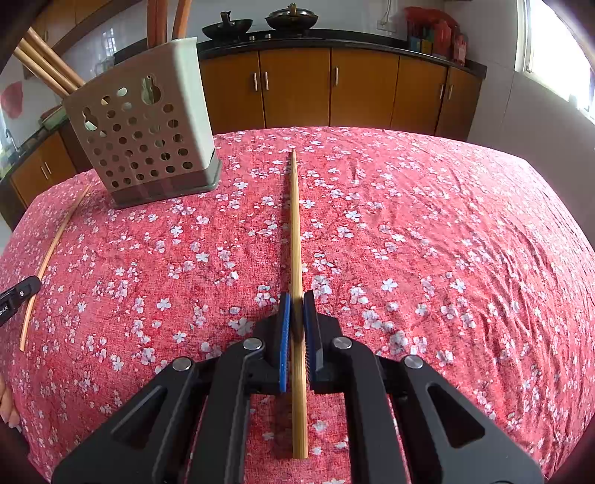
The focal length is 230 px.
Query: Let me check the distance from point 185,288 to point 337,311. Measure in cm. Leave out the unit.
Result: 9.7
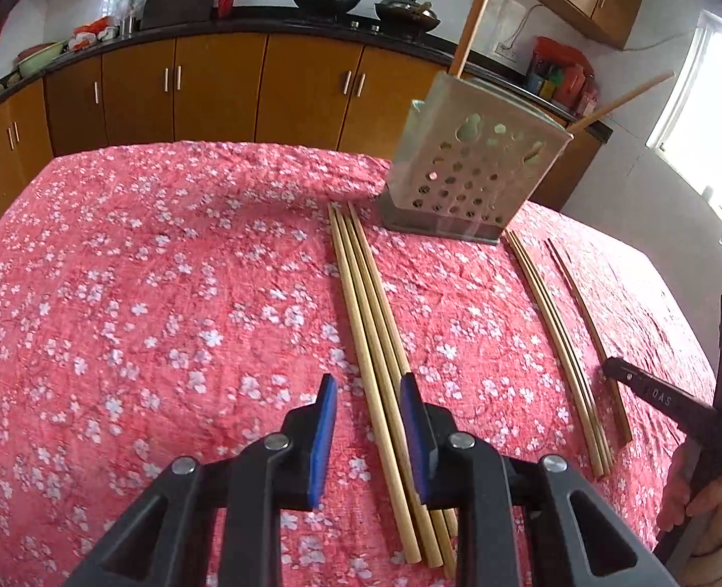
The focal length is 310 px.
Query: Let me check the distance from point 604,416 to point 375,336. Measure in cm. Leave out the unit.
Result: 21.2
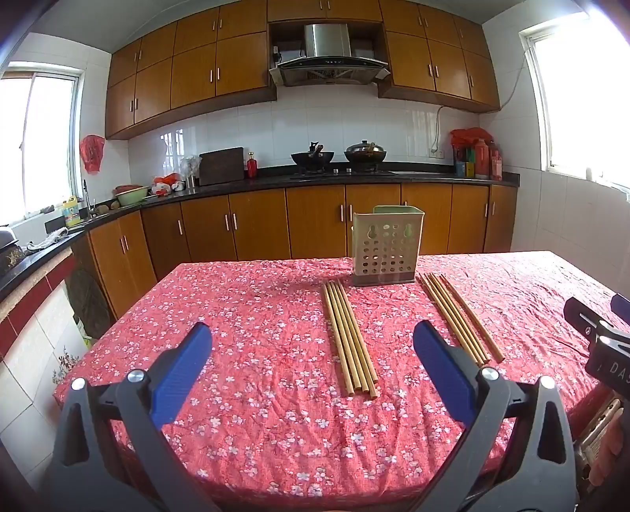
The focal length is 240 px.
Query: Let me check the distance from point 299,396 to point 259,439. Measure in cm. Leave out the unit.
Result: 6.8
